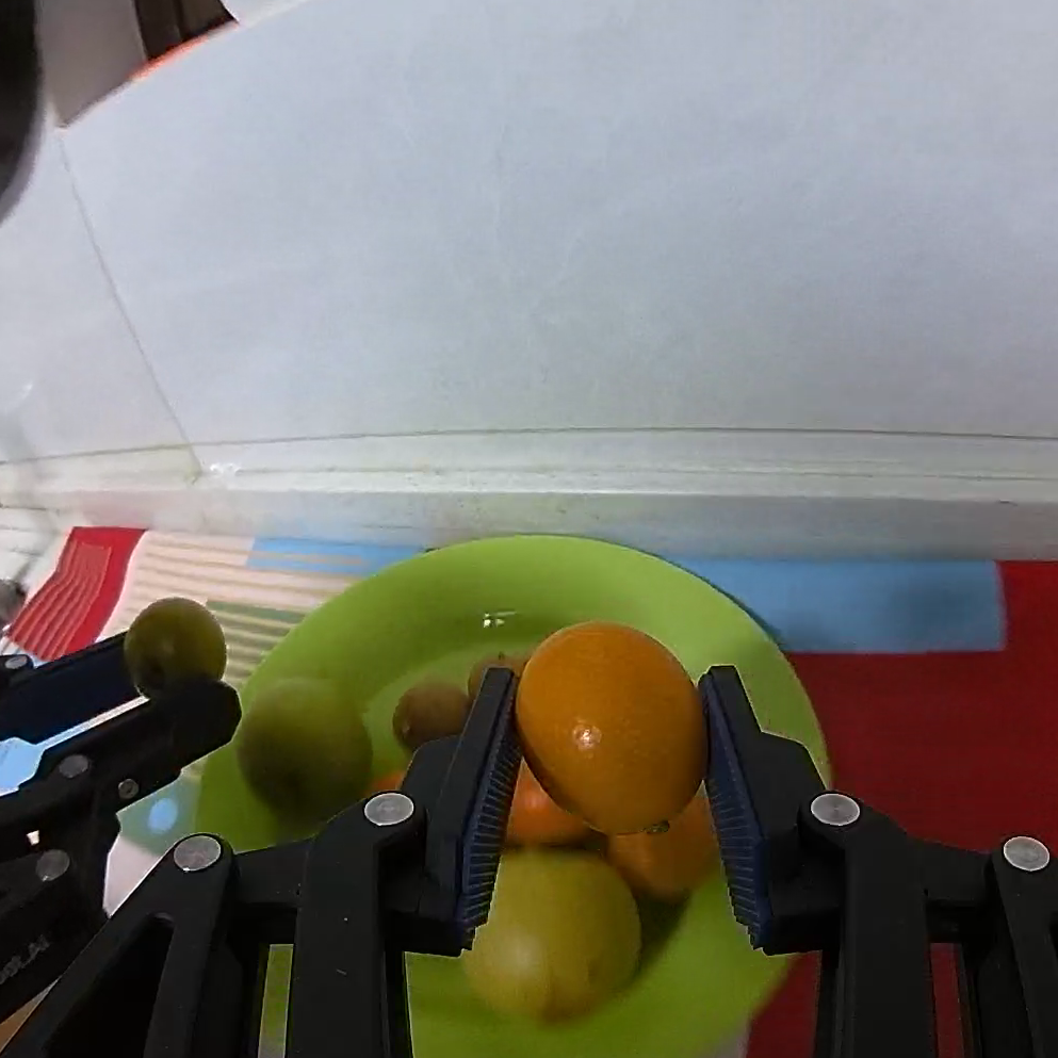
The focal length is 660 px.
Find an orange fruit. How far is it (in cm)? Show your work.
Location: (608, 710)
Endpoints: (522, 746), (701, 707)
Apparent size = √((701 - 522)² + (746 - 707)²) = 183 px
Real size ≈ 3.1 cm
Depth = focal length × real size / apparent size = 660 × 3.1 / 183 = 11.2 cm
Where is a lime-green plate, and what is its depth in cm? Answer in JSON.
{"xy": [430, 614], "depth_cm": 25.5}
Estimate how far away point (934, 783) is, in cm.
18.4
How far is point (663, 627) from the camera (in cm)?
23.3
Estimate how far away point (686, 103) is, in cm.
16.5
